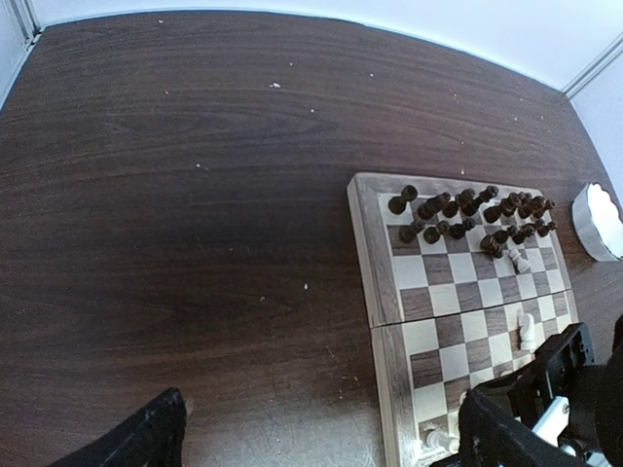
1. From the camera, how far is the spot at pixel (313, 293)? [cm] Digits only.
27.9
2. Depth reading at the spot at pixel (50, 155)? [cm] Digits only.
25.4
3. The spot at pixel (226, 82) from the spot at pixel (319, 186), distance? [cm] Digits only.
17.1
